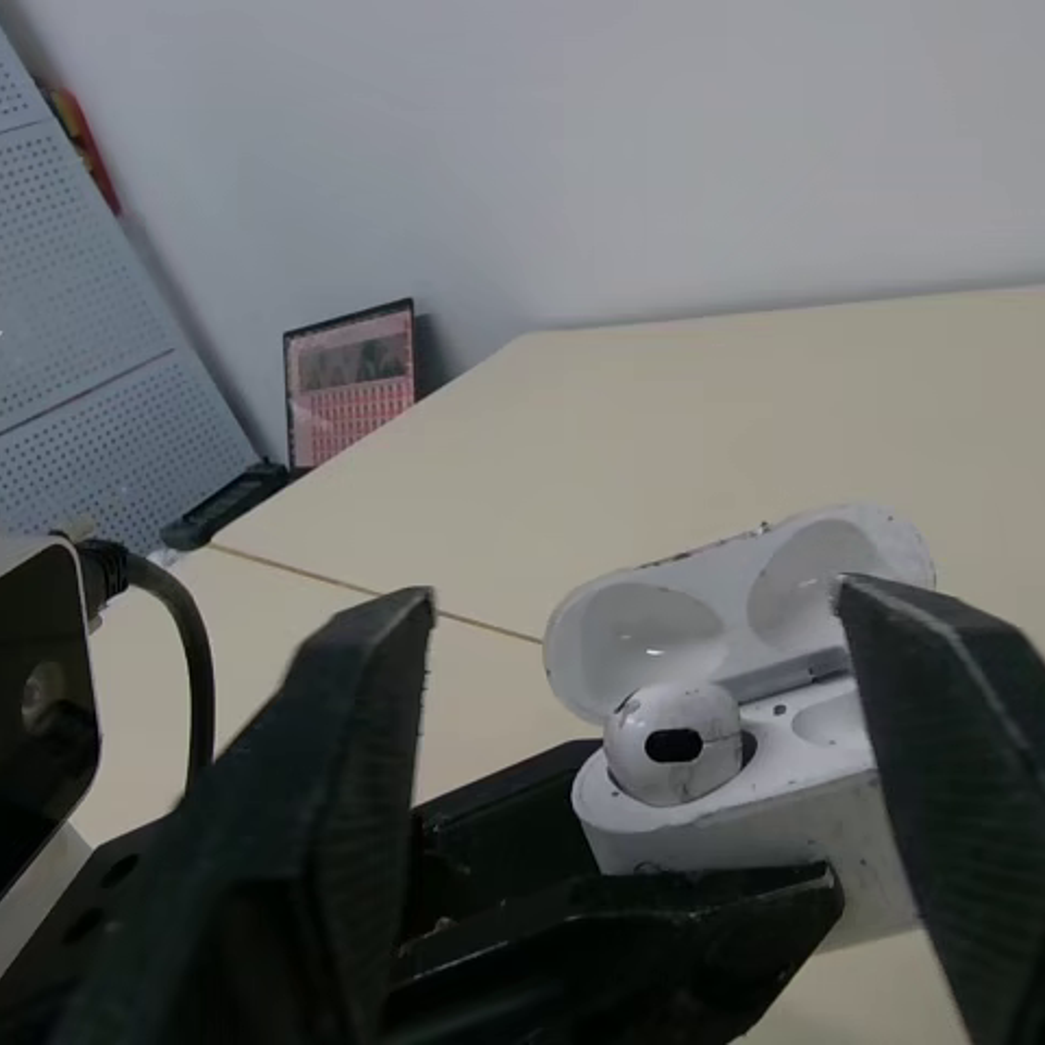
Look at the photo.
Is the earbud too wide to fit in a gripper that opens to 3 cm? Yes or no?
no
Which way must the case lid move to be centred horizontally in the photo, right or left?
left
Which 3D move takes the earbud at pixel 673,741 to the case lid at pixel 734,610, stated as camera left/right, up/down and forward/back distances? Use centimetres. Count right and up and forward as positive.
[0.9, 1.4, 1.0]
